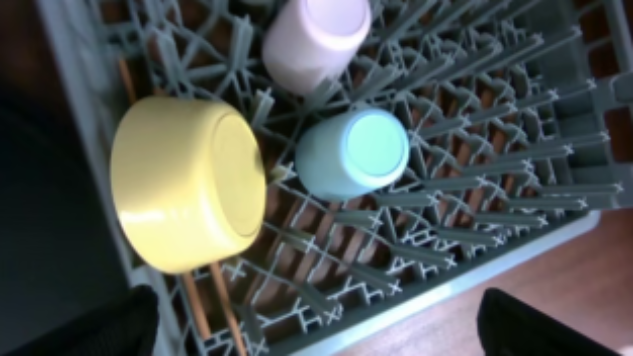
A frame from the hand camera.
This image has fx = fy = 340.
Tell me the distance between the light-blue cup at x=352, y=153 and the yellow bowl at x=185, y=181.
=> 11.2cm
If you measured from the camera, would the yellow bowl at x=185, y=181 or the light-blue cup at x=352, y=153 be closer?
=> the yellow bowl
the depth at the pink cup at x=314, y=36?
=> 24.0cm
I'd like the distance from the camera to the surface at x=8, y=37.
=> 27.0cm
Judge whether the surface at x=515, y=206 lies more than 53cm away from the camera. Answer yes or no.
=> no
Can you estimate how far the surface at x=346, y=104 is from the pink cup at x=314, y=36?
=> 10.5cm
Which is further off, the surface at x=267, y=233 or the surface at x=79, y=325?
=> the surface at x=267, y=233
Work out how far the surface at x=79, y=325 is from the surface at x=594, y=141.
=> 43.4cm
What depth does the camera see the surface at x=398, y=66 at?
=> 35.9cm
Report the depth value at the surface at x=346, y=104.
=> 33.7cm
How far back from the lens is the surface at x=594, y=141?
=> 34.0cm
